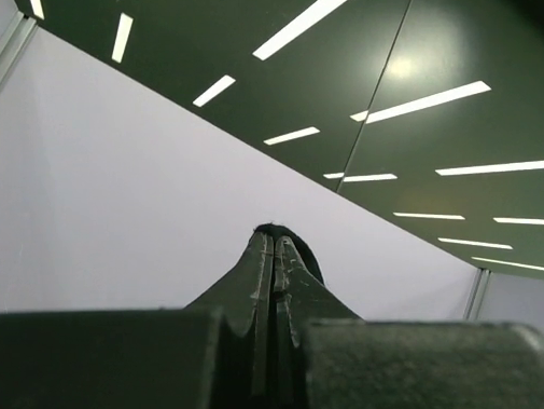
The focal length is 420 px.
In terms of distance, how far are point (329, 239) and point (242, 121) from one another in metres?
0.357

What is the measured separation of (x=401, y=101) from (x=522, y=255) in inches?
26.80

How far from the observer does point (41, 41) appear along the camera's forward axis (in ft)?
2.319

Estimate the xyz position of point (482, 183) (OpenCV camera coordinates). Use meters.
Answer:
(0.623, -0.061, 1.224)

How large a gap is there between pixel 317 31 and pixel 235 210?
0.499m

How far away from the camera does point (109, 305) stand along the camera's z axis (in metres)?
0.766

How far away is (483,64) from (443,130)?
24.6 centimetres

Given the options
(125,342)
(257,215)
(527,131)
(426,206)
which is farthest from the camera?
(527,131)

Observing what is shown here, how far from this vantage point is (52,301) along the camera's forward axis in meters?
0.728

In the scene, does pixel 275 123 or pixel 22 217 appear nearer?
pixel 22 217

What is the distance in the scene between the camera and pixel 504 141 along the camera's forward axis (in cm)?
124.1

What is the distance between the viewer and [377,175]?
43.69 inches

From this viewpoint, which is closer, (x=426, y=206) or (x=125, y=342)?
(x=125, y=342)

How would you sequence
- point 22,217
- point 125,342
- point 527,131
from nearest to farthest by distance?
1. point 125,342
2. point 22,217
3. point 527,131

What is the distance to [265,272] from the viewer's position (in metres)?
0.103

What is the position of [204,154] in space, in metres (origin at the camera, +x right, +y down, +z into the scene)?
(-0.133, -0.098, 0.826)

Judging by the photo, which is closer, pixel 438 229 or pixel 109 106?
pixel 109 106

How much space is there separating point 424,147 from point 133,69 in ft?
2.523

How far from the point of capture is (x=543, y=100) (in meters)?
1.288

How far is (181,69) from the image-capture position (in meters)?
0.950

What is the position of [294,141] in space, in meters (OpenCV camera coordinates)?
(0.059, -0.161, 1.078)

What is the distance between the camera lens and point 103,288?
760mm

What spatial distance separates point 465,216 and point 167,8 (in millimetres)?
974
